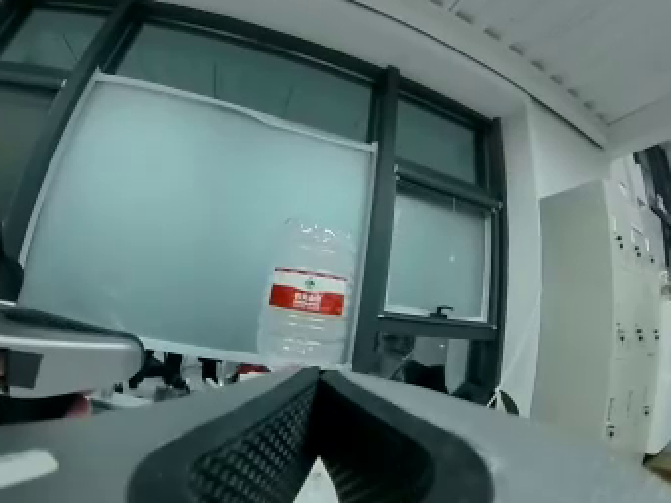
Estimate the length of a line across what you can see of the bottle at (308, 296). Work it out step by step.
Physical span ≈ 22.0 cm
Edge pixels: (268, 290), (352, 303)
Span in pixels = √((352 − 268)² + (303 − 290)²) = 85 px
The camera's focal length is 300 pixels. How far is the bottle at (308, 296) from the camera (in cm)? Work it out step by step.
Depth = focal length × physical span ÷ span in pixels = 300 × 22.0 ÷ 85 = 77.6 cm
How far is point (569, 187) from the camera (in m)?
1.699
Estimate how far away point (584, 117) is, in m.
1.890
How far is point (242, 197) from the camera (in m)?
1.371
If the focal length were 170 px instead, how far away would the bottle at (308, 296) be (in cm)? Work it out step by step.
Depth = focal length × physical span ÷ span in pixels = 170 × 22.0 ÷ 85 = 44.0 cm
